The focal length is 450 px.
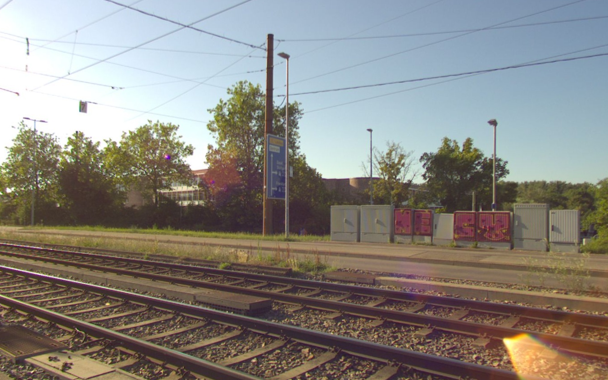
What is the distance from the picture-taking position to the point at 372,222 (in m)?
20.3

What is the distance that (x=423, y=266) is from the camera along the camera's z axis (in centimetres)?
1328

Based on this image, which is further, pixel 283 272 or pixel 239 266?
pixel 239 266

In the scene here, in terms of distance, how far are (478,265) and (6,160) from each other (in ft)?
210

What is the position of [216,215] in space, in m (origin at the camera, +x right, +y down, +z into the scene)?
(-8.32, 2.40, 42.11)

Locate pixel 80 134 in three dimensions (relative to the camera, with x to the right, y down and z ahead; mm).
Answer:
(-27495, -6663, 52961)

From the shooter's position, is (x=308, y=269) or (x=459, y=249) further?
(x=459, y=249)

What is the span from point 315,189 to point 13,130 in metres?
41.8

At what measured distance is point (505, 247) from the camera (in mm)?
17126

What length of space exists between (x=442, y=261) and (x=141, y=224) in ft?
131

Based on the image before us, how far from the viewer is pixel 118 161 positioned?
4840 cm

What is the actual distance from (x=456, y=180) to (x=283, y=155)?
1486 cm

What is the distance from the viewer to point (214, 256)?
12.4 m

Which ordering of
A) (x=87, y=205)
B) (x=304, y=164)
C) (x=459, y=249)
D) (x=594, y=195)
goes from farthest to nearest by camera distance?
(x=87, y=205) > (x=304, y=164) > (x=594, y=195) > (x=459, y=249)

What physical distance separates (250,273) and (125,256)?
5639mm

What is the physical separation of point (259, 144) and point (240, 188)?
455cm

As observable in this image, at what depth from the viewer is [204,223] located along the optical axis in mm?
43854

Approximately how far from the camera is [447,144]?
121 ft

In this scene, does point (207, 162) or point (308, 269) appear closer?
point (308, 269)

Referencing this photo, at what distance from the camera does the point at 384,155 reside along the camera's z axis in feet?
161

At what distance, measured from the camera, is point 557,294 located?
778 cm

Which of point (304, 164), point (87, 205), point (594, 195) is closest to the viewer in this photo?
point (594, 195)

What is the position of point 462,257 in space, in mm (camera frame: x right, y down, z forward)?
(4843, 2039, 14434)
